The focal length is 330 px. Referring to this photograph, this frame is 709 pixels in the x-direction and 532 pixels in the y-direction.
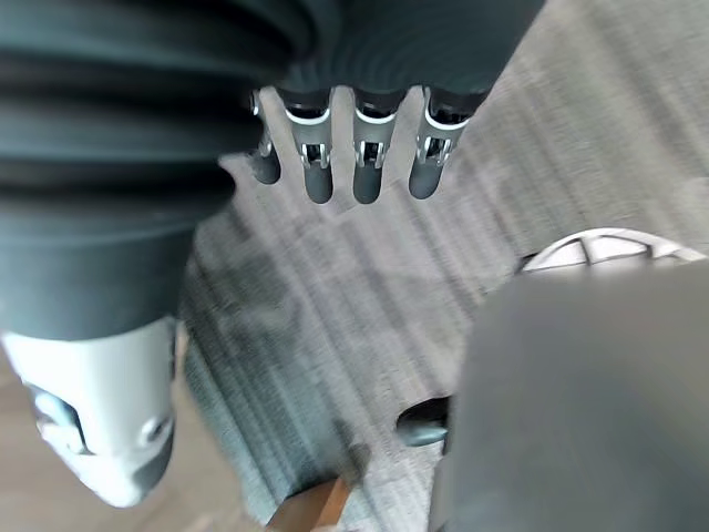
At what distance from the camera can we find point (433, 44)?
60 millimetres

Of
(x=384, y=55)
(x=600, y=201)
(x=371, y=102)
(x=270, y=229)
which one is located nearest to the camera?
(x=384, y=55)

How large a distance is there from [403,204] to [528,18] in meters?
0.561

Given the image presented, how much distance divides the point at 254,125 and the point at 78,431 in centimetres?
7.2

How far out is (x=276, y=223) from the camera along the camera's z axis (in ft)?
2.210

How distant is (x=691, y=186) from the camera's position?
1.653 ft

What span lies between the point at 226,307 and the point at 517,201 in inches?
23.38

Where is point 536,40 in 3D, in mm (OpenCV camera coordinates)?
(313, -391, 544)

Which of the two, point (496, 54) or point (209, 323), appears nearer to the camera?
point (496, 54)

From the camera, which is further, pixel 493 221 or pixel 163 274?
pixel 493 221

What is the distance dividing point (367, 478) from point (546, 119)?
71.9 cm

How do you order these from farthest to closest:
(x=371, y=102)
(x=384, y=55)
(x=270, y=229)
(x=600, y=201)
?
(x=270, y=229), (x=600, y=201), (x=371, y=102), (x=384, y=55)

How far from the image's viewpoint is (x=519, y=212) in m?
0.564

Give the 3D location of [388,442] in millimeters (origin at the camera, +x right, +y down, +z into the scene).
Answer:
(82, 313, 639)

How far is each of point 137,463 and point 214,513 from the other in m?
0.416

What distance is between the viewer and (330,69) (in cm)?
6.2

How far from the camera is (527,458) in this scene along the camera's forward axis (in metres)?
0.150

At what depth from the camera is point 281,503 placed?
0.704m

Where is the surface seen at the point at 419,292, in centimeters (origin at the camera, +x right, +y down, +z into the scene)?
(13.5, 2.4, 61.1)

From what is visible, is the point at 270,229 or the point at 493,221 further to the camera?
the point at 270,229

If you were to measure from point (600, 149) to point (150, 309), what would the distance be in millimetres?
680

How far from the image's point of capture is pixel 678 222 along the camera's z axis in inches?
20.00

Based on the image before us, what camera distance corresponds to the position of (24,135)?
0.040 meters
